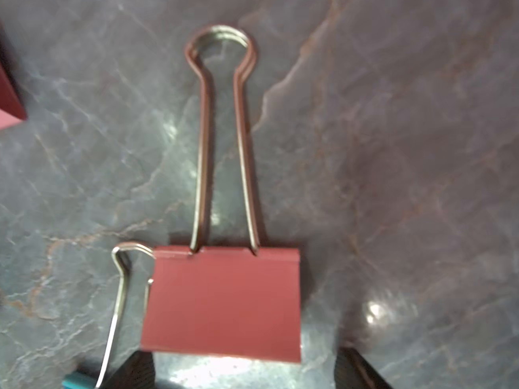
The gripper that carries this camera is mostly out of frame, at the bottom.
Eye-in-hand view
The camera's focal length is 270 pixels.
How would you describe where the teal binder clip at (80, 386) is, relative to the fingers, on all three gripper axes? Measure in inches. 2.7 inches left; 0.9 inches down; 0.3 inches forward
